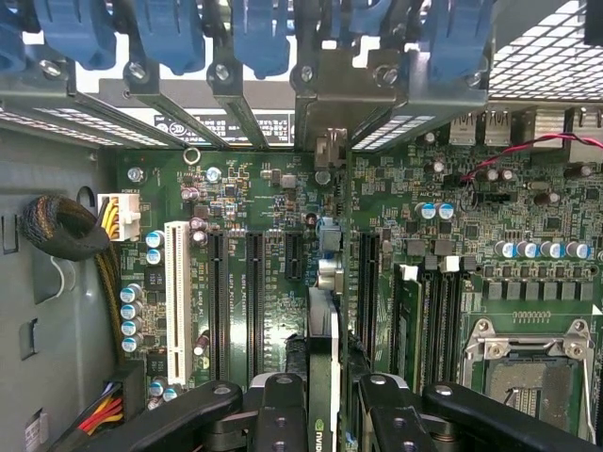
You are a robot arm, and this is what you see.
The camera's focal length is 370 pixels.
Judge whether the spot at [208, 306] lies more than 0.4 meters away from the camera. no
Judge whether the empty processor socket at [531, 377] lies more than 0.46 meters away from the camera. no
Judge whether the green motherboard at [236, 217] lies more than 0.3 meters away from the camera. no
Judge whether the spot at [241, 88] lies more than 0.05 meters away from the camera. yes
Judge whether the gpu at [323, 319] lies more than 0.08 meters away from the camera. yes
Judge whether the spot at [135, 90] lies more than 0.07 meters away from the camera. yes
